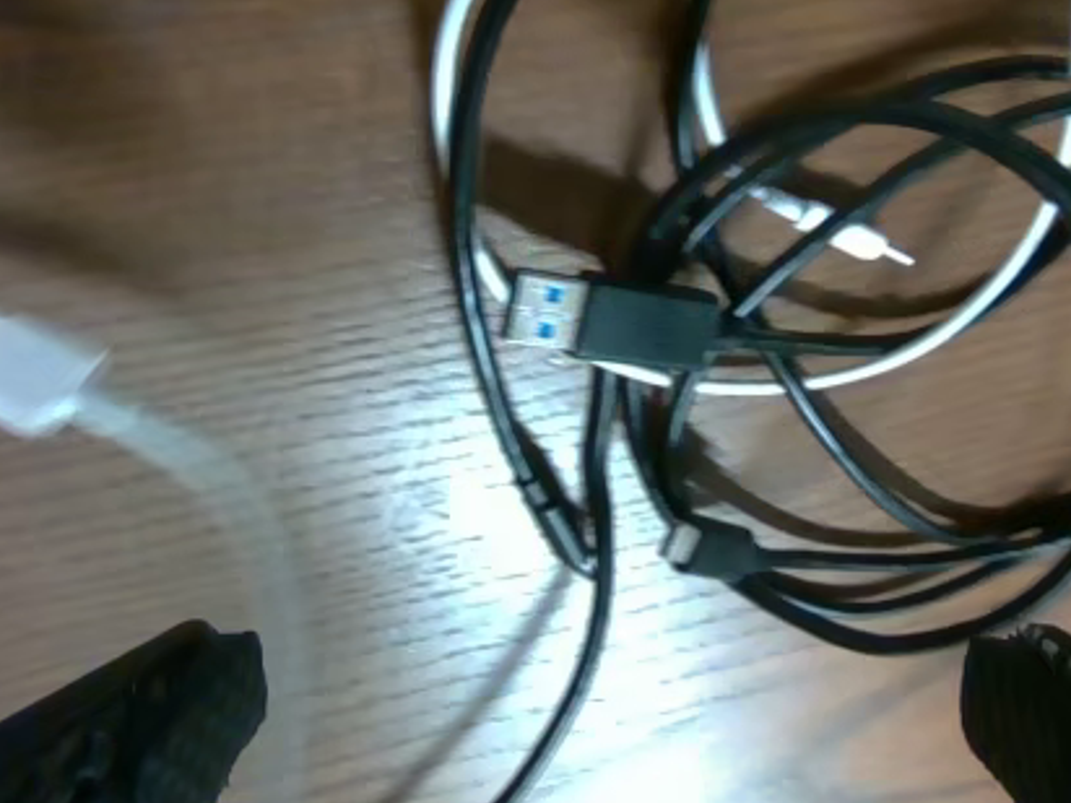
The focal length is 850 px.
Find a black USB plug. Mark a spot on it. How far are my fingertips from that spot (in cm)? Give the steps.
Where the fingertips would meet: pixel (613, 674), depth ≈ 9.5 cm
Black USB plug: pixel (648, 326), depth ≈ 14.5 cm
Forward = object depth - fingertip depth = 14.5 - 9.5 = 5.0 cm
Right of the fingertips ≈ 0.6 cm
Down from the fingertips ≈ -4.2 cm
Total distance = sqrt(forward^2 + right^2 + down^2) = sqrt(5.0^2 + 0.6^2 + (-4.2)^2) = 6.6 cm
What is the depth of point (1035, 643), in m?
0.089
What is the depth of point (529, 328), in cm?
13.8
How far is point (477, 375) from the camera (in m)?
0.162
